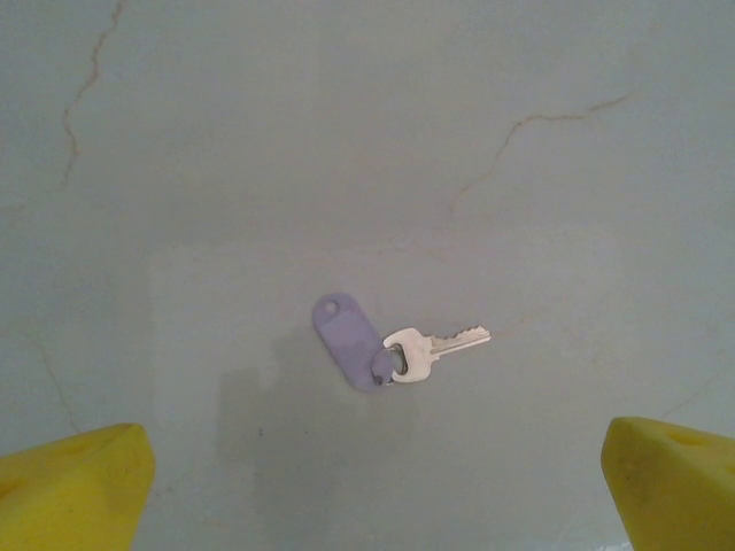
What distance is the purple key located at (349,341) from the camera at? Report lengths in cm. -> 20.9 centimeters
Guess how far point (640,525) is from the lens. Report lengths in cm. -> 8.3 centimeters
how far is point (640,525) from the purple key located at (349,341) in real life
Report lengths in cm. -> 14.1 centimeters
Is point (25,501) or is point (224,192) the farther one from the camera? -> point (224,192)
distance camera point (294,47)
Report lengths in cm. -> 22.9 centimeters
